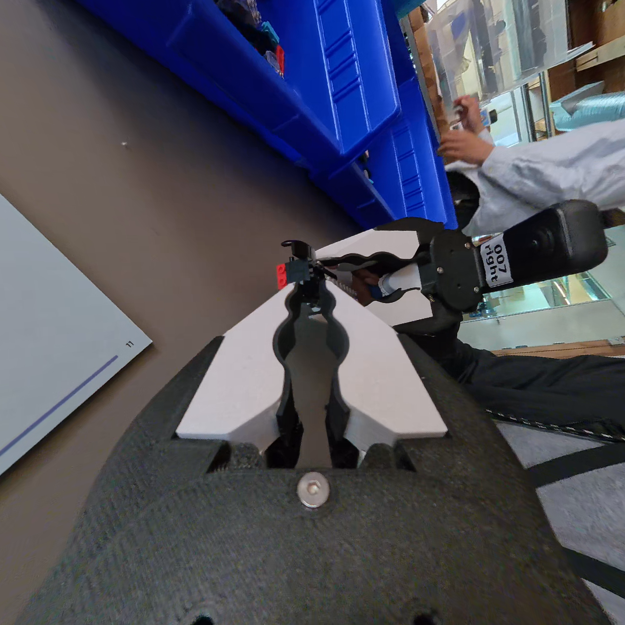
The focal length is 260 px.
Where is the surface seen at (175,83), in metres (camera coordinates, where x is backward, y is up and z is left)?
(-0.166, 0.145, 0.087)

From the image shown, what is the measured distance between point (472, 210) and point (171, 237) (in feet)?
3.169

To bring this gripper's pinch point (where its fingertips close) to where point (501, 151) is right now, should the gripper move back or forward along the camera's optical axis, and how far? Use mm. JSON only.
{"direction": "forward", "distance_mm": 488}

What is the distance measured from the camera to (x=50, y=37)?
115 millimetres

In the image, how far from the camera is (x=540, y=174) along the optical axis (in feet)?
1.860

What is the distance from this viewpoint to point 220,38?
0.434 ft

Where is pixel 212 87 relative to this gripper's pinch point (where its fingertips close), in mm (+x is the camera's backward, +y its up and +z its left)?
(-14, 126, 63)

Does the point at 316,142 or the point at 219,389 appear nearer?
the point at 219,389

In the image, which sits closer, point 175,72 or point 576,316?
point 175,72

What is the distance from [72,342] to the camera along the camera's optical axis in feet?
0.330

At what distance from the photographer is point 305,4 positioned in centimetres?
25.2

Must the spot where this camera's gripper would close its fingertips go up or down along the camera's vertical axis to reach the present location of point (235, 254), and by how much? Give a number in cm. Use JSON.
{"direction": "up", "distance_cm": 2.3}

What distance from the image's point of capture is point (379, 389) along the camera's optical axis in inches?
2.93

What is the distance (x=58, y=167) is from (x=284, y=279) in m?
0.109

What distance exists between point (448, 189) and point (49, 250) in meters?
0.588

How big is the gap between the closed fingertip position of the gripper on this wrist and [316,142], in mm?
133

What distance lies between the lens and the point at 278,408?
70mm

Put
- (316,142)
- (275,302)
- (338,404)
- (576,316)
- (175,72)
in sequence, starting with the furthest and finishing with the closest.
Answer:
(576,316) > (316,142) > (175,72) > (275,302) > (338,404)

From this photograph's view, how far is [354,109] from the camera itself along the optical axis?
22.4 centimetres

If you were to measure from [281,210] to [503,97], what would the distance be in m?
6.886

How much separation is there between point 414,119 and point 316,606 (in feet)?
1.791

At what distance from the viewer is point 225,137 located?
0.192 m

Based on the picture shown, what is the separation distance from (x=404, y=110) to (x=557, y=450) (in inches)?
19.93

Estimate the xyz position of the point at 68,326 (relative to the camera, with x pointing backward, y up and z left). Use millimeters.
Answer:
(-100, -5, 94)

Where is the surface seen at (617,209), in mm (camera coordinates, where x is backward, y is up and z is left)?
(-4423, 1732, -5142)

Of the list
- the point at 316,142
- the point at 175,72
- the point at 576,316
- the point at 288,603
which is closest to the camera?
the point at 288,603

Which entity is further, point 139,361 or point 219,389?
point 139,361
